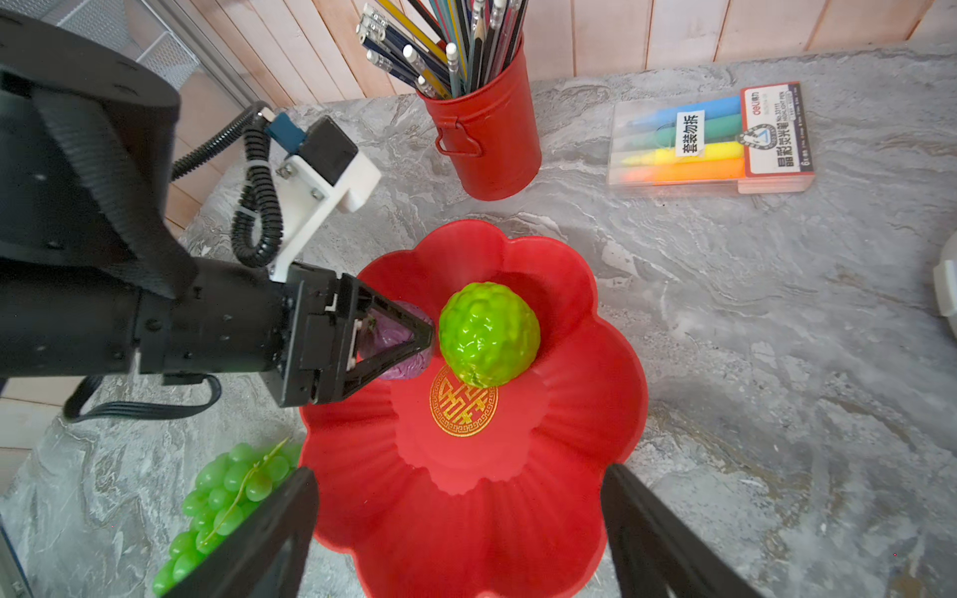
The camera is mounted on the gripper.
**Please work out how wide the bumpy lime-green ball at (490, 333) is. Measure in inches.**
2.7 in

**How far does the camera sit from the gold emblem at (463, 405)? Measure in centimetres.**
27.2 cm

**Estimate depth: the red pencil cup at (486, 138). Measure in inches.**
11.3 in

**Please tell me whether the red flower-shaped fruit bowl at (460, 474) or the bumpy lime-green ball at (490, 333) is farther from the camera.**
the red flower-shaped fruit bowl

